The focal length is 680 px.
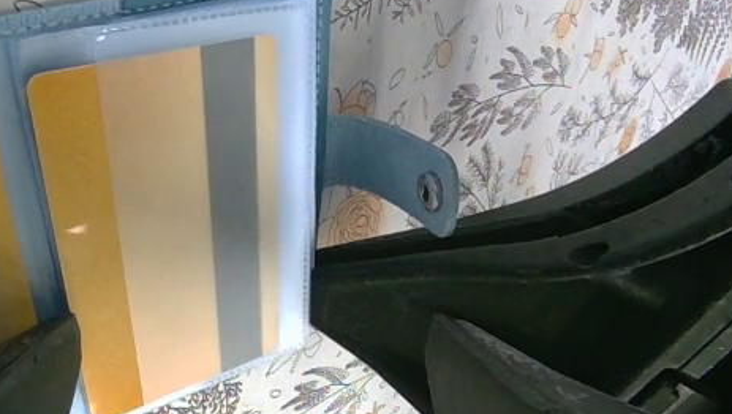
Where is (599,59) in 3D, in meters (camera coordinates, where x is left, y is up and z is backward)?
(-0.109, 0.069, -0.346)

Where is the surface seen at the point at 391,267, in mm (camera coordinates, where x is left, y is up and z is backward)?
(-6, -16, -179)

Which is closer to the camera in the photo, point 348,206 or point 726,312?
point 726,312

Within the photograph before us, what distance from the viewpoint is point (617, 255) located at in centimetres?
15.5

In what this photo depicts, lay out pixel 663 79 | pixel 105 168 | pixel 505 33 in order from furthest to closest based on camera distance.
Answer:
pixel 663 79, pixel 505 33, pixel 105 168

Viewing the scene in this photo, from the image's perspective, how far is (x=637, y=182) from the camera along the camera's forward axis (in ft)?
0.58

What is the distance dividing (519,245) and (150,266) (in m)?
0.09

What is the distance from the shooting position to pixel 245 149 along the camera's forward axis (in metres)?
0.15

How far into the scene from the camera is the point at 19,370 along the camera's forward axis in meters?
0.10

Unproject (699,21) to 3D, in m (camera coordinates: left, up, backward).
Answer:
(-0.199, 0.112, -0.452)

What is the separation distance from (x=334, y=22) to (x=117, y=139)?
0.08 meters

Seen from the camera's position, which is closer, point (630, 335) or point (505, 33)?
point (630, 335)

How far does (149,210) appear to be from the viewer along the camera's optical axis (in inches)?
5.54

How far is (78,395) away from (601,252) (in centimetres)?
12.3

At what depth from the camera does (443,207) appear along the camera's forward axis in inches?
6.64

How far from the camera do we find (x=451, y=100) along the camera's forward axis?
24.9 centimetres

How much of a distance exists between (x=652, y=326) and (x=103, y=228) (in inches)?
4.70

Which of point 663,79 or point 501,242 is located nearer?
point 501,242

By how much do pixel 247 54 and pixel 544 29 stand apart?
0.581 feet

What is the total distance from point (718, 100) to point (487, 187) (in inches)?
4.93

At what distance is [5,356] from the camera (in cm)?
10.4

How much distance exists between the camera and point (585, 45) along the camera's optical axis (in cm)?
32.7

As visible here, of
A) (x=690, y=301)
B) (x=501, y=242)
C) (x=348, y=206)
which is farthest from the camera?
(x=348, y=206)
